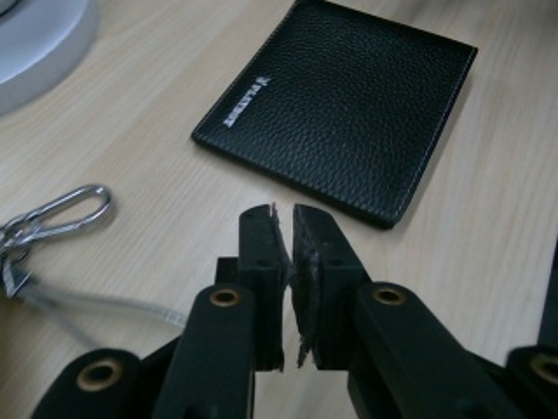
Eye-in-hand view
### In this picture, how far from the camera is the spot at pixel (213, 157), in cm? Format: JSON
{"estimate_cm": 17.6}

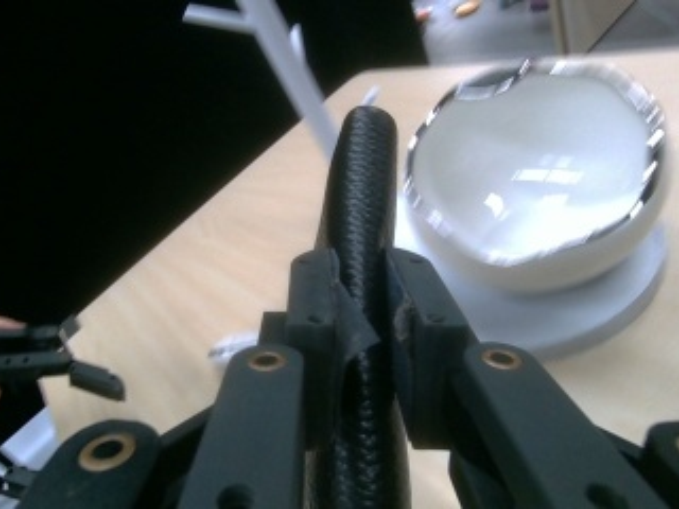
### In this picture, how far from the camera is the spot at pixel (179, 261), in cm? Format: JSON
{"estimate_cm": 52.3}

